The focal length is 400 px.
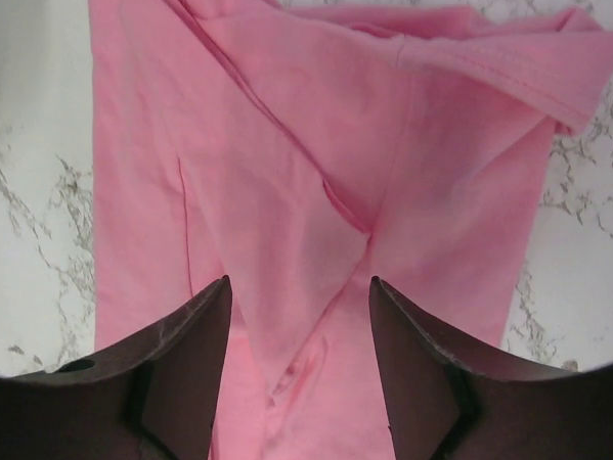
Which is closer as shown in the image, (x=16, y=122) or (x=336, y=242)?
(x=336, y=242)

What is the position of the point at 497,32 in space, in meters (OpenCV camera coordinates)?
(0.082, -0.085, 0.171)

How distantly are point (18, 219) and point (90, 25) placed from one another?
0.141 meters

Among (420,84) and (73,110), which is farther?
(73,110)

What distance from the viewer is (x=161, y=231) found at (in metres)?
0.236

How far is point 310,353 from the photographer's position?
21.3 cm

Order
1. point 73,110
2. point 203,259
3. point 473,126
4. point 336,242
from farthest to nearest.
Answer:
1. point 73,110
2. point 203,259
3. point 336,242
4. point 473,126

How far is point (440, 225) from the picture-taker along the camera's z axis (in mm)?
187

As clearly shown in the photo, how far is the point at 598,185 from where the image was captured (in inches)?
6.88

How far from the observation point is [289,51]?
0.631 ft

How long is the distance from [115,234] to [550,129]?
239 mm

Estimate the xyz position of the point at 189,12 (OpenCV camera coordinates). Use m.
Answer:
(-0.057, -0.107, 0.196)

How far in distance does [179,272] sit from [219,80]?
0.110 m

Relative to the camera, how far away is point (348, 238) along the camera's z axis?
7.63 inches

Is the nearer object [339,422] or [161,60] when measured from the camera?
[161,60]

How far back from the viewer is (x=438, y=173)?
18.2 centimetres

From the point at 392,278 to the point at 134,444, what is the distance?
0.146m

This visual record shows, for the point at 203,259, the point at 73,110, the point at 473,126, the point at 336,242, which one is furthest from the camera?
the point at 73,110

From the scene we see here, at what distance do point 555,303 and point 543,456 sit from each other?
0.539ft

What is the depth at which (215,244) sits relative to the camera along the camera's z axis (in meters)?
0.217

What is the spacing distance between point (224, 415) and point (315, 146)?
0.571ft

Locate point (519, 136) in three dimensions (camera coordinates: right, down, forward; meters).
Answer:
(0.085, -0.037, 0.160)

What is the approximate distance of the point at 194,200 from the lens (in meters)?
0.222
